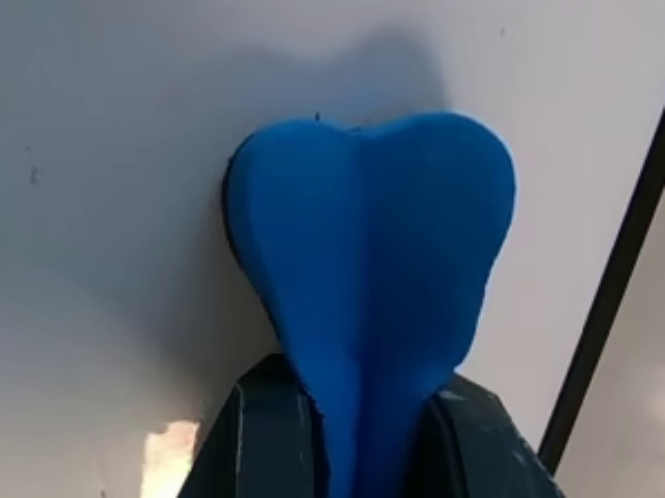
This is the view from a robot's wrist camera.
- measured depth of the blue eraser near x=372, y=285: 11 centimetres
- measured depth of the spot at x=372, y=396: 11 centimetres
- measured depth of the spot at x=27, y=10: 10 centimetres
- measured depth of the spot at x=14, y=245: 11 centimetres
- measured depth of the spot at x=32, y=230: 11 centimetres
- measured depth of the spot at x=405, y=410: 11 centimetres
